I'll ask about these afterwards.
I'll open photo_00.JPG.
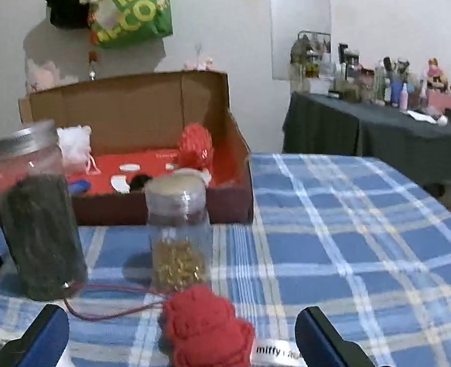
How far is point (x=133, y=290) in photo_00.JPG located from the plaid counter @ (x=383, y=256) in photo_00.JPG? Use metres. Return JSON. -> {"value_m": 0.218}
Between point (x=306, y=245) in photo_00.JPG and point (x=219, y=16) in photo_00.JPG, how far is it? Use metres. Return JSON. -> {"value_m": 1.281}
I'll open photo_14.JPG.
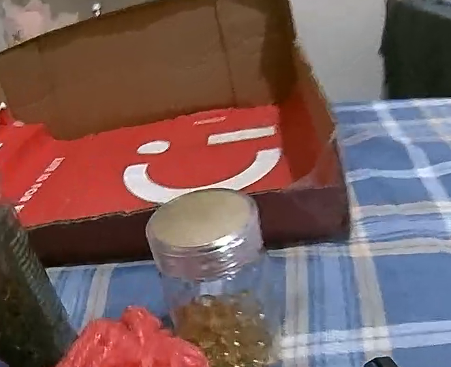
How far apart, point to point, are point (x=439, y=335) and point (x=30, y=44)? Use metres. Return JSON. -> {"value_m": 0.492}
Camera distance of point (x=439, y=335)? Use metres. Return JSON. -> {"value_m": 0.167}
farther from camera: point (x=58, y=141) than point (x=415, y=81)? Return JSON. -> {"value": false}
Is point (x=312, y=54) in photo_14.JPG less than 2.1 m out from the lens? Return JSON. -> {"value": true}
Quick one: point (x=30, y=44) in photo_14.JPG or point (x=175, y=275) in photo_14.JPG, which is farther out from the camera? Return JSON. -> {"value": "point (x=30, y=44) in photo_14.JPG"}
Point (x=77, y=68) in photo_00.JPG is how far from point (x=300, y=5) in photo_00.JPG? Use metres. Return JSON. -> {"value_m": 1.090}
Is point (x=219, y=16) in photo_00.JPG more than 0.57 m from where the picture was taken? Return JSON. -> {"value": true}
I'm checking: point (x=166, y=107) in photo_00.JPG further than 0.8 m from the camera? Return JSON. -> {"value": false}
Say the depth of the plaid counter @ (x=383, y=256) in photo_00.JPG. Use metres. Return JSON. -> {"value_m": 0.250}
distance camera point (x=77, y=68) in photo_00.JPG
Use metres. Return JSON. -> {"value_m": 1.281}
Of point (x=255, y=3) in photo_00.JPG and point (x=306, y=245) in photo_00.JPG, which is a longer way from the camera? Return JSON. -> {"value": "point (x=255, y=3) in photo_00.JPG"}
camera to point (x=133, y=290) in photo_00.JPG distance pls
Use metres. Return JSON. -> {"value_m": 0.209}
